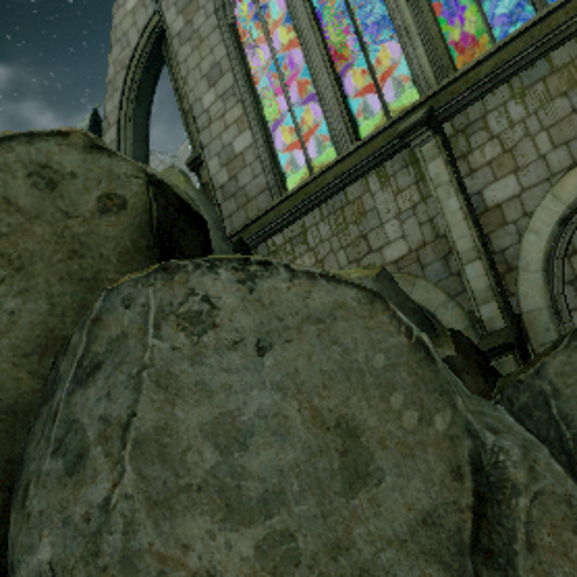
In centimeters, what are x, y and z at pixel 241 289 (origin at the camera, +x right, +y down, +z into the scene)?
(-16, 1, 222)

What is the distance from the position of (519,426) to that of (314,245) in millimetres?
12698

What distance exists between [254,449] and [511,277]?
11.0 metres

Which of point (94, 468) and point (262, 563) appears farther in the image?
point (94, 468)

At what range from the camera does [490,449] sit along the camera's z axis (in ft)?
7.35

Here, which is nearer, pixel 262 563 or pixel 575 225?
pixel 262 563

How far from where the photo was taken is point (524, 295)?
1186 cm

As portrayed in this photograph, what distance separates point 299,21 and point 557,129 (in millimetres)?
6695

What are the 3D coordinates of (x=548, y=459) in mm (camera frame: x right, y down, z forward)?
(901, 606, 2324)

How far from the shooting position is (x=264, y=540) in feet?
6.03

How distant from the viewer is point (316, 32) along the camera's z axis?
15.8m

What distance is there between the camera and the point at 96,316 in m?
2.21

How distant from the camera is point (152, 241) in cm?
272

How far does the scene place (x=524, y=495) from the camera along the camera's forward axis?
7.03ft

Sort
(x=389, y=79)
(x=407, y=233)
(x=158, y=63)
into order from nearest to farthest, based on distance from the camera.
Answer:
(x=407, y=233) → (x=158, y=63) → (x=389, y=79)

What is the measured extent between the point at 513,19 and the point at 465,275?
2354 cm

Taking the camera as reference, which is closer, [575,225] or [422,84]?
[575,225]

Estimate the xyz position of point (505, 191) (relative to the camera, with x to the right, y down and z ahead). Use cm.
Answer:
(381, -163, 1237)

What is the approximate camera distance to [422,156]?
1309cm

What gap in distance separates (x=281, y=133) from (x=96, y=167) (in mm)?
18319

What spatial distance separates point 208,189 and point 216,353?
53.5 ft

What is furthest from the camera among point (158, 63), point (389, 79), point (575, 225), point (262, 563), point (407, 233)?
point (389, 79)

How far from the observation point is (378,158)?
46.0 ft
